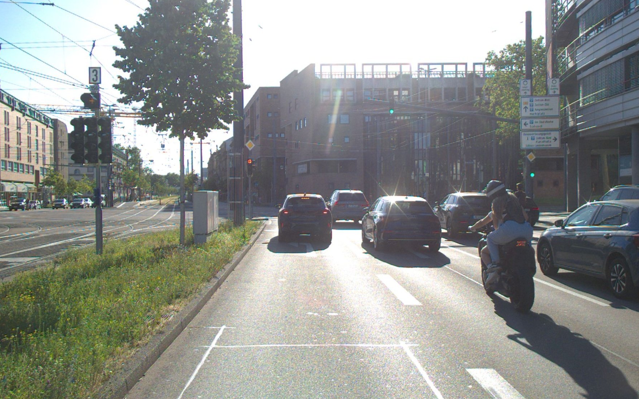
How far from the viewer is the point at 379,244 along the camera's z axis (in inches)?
602

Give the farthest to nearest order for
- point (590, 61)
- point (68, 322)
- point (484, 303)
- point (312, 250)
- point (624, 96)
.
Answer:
point (590, 61) > point (624, 96) > point (312, 250) > point (484, 303) > point (68, 322)

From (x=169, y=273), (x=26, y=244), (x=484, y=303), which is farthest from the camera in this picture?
(x=26, y=244)

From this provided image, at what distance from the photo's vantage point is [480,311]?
7.60 metres

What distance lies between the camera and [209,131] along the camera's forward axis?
1372cm

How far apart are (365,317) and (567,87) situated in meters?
37.2

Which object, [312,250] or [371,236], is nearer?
[312,250]

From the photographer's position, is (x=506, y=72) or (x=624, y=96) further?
(x=506, y=72)

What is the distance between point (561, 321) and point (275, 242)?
12.0 metres

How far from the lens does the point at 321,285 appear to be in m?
9.62

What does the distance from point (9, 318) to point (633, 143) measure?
2705 centimetres

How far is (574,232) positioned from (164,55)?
880cm

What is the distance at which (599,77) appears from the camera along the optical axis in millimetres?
28990

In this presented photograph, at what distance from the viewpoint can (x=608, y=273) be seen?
30.2 feet

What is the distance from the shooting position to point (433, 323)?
6.90 meters

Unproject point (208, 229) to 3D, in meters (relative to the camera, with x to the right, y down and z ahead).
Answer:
(-2.94, 0.75, 15.39)

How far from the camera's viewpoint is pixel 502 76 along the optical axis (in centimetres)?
5373

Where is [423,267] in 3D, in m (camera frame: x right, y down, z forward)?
(2.18, 1.36, 12.22)

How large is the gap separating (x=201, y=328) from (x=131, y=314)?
2.55 feet

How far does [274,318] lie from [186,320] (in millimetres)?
1136

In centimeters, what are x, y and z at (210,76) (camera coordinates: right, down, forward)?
(-240, -260, 1284)

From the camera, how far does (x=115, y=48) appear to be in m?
12.8

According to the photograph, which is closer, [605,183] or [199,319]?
[199,319]
